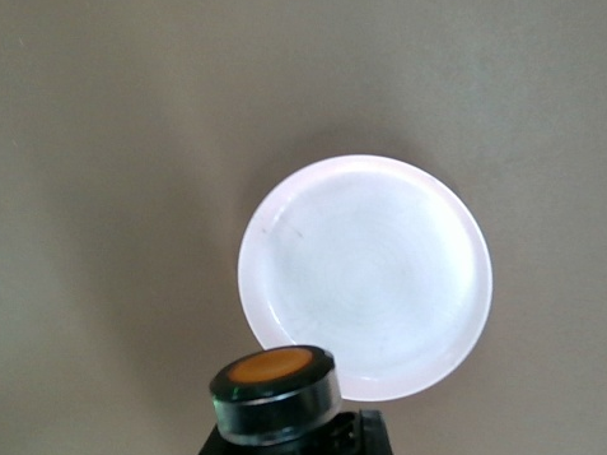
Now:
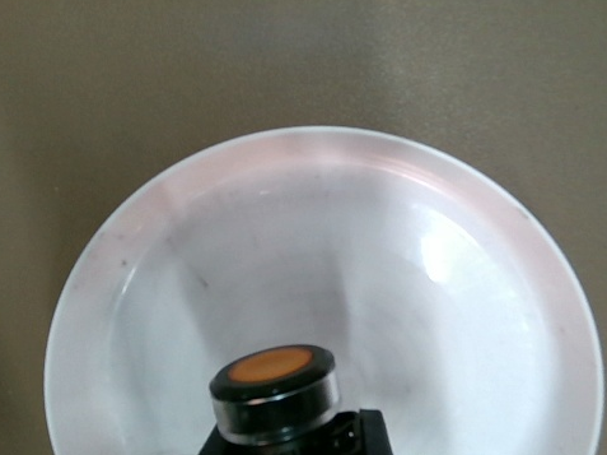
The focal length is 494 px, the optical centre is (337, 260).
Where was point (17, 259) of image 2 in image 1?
[216, 236]
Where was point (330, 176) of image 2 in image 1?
[347, 175]
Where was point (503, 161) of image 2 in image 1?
[428, 153]
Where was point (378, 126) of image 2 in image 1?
[366, 148]
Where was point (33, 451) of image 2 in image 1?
[234, 327]
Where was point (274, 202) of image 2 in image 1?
[324, 191]
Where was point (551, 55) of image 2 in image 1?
[440, 100]
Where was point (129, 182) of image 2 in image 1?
[260, 194]
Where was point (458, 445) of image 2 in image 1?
[432, 295]
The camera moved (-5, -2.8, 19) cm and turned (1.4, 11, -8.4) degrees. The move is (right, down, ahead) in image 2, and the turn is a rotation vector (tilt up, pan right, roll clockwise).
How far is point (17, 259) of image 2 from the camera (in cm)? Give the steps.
In image 1: (216, 236)
Lens distortion: small
Without the rotation = (216, 236) rotated by (-1.4, -11, 8.4) degrees = (114, 221)
Shift in x = 114 - 17 = 97 px
Pixels from centre = 114 - 337 = -223 px
Depth = (focal length · move right - pixels from centre · move ahead) / shift = (494 · (-5) - (-223) · 19) / 97 = (-2470 - (-4237)) / 97 = 1767 / 97 = 18.2 cm
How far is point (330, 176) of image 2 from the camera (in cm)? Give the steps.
In image 1: (347, 175)
Lens distortion: small
Without the rotation = (347, 175) rotated by (-1.4, -11, 8.4) degrees = (263, 182)
Shift in x = 263 - 330 = -67 px
Pixels from centre = 263 - 337 = -74 px
Depth = (focal length · move right - pixels from centre · move ahead) / shift = (494 · (-5) - (-74) · 19) / (-67) = (-2470 - (-1406)) / (-67) = -1064 / (-67) = 15.9 cm
